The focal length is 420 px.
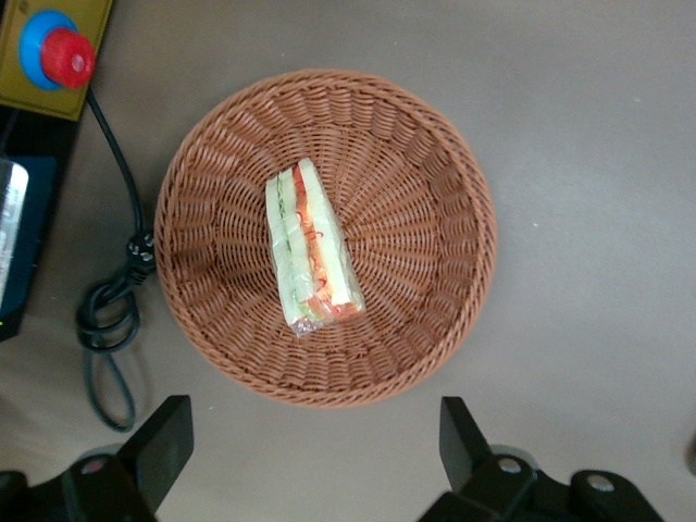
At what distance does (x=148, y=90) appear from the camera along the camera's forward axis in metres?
0.39

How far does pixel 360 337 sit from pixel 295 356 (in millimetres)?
67

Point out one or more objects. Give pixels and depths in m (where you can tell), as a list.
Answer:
- basket (435,184): 0.380 m
- coiled black cable (114,315)
- red button (60,57): 0.313 m
- sandwich (310,250): 0.317 m

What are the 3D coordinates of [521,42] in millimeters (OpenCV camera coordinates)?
(153, -201, 376)

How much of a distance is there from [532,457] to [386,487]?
162 mm

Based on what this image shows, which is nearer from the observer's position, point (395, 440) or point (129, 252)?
point (129, 252)

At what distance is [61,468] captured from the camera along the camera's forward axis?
472 mm

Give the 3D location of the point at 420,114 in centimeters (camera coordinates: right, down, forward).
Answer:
(5.5, -12.1, 33.5)

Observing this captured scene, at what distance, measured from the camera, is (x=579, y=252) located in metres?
0.41

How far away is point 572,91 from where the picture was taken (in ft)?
1.26

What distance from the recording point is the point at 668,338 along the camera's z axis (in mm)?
424

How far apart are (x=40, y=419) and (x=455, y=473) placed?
51.1cm

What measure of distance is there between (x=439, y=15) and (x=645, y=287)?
326 millimetres

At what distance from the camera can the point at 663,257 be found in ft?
1.34

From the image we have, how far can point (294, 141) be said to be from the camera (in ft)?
1.26

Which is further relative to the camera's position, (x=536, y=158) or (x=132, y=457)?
(x=536, y=158)

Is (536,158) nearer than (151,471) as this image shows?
No

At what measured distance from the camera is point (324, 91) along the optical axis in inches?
13.53
